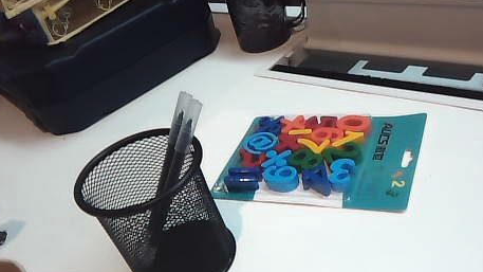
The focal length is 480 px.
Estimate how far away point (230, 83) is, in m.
0.604
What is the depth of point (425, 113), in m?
0.454
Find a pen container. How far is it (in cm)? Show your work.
Pixel: (172, 237)
Opposite edges: (117, 248), (204, 182)
Apparent span = √((204 - 117)² + (248 - 182)²) = 109 px
True span ≈ 7.5 cm
Depth = focal length · true span / apparent span = 480 · 7.5 / 109 = 33.0 cm
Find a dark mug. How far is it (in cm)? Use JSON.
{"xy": [257, 1], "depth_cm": 61.2}
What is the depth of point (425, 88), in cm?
48.9
